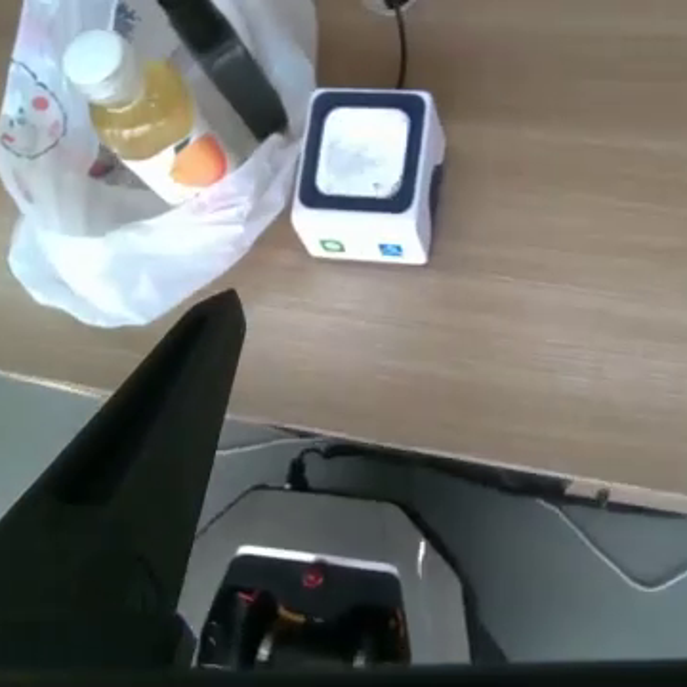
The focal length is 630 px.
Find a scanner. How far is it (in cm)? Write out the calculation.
Location: (367, 172)
Endpoints: (356, 261), (382, 91)
Size in pixels = √((382 - 356)² + (261 - 91)²) = 172 px
Real size ≈ 12.2 cm
Depth = focal length · real size / size in pixels = 630 · 12.2 / 172 = 44.7 cm
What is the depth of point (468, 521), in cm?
117.4
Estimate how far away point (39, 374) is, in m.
0.482
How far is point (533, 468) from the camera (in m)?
0.419
